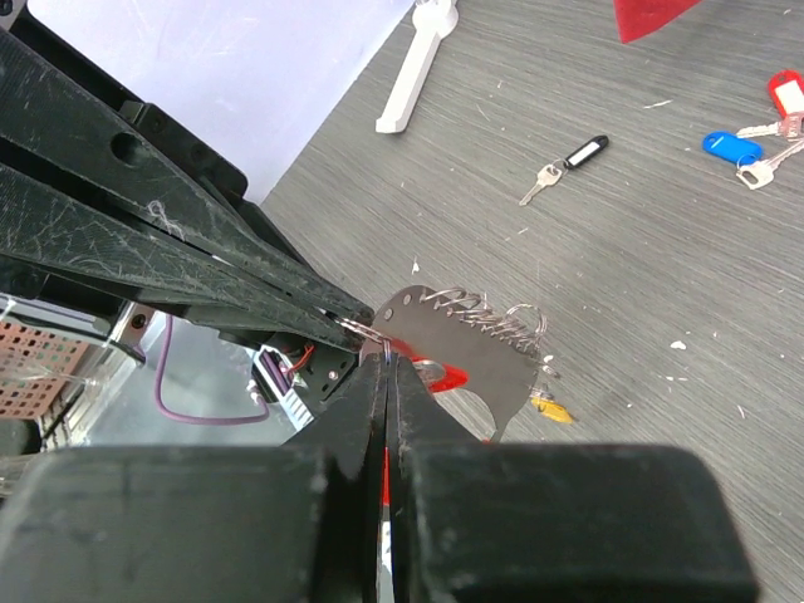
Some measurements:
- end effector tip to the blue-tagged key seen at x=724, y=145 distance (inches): 16.9
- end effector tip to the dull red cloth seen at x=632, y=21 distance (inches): 14.6
